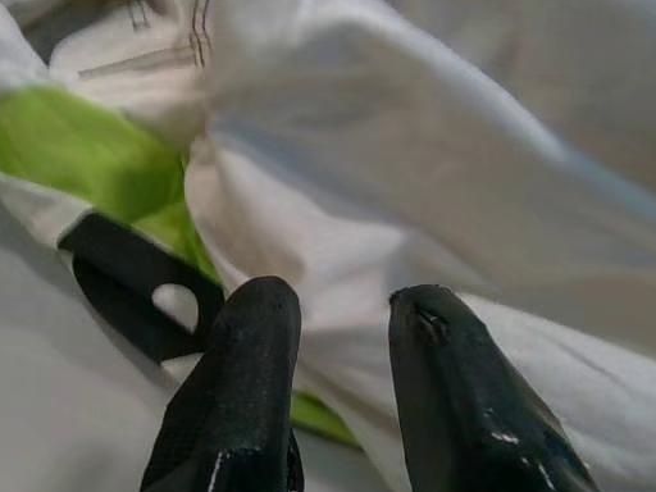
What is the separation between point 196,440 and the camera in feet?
0.19

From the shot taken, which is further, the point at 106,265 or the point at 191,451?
the point at 106,265

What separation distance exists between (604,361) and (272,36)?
0.429 feet

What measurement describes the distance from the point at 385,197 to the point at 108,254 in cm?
12.5

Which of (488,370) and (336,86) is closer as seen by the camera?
(488,370)

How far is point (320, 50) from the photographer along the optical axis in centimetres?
15.6

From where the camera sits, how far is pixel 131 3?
316 mm

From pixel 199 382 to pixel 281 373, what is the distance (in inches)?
0.44

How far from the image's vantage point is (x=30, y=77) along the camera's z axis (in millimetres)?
234

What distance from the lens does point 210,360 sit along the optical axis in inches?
2.77

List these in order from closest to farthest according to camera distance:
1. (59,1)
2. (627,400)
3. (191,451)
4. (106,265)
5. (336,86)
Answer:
(191,451) < (627,400) < (336,86) < (106,265) < (59,1)

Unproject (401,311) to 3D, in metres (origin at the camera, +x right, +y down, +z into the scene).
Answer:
(0.012, 0.011, 0.088)

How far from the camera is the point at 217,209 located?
19.2 centimetres

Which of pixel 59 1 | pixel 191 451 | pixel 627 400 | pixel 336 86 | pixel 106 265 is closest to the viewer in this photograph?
pixel 191 451

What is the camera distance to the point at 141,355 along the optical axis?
0.21 m

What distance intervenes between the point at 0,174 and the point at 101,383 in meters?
0.11

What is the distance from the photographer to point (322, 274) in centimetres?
15.2

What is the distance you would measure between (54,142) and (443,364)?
0.742 feet

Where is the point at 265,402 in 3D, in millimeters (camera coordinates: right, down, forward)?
(-8, 20, 64)

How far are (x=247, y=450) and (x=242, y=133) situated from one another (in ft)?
0.47

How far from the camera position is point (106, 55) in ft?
0.97

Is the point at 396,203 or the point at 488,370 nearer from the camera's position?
the point at 488,370

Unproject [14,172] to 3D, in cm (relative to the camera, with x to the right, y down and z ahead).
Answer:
(-14.7, -3.5, 23.5)
